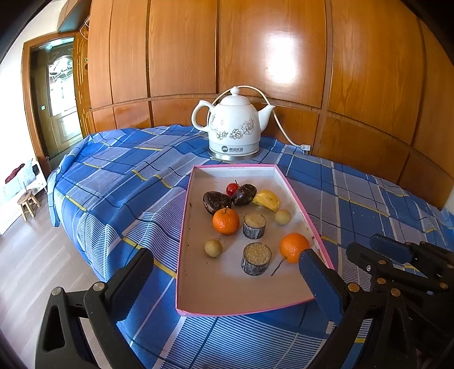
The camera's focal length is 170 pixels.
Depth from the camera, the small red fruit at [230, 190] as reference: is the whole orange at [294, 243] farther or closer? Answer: closer
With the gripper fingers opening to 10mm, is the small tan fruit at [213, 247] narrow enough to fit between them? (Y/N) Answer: N
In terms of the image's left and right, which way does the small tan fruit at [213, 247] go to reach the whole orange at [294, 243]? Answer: right
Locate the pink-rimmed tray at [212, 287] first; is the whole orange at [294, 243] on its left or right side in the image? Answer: right
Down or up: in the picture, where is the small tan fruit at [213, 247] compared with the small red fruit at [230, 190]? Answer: down
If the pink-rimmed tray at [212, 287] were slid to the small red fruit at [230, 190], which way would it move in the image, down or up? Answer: up
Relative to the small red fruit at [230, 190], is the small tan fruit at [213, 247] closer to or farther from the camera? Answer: closer
